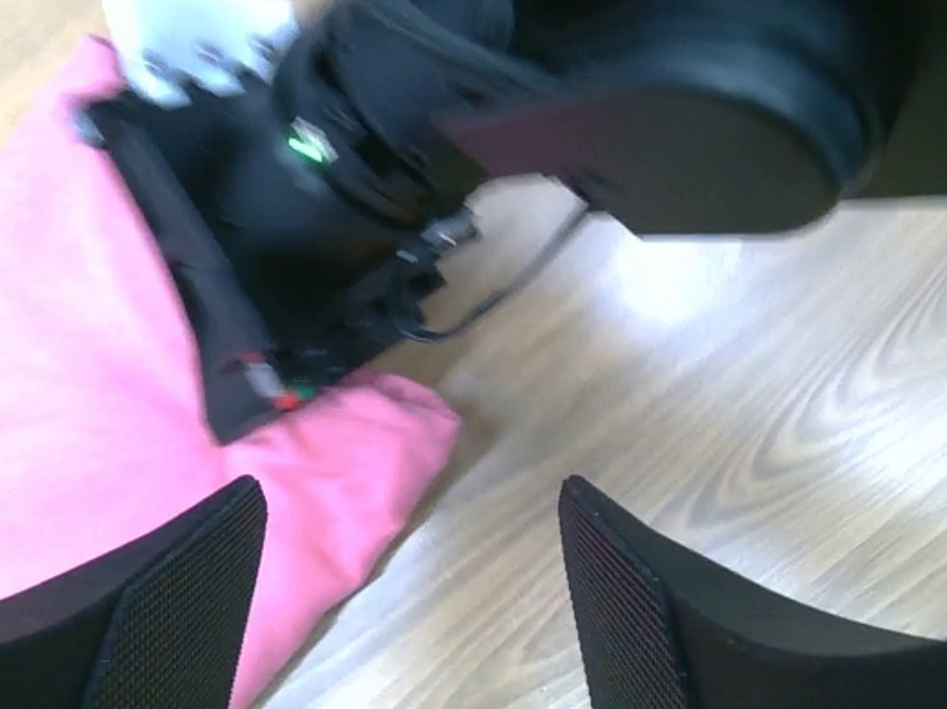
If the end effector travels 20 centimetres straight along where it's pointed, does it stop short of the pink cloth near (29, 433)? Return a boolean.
False

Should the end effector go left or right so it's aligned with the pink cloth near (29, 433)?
Left.

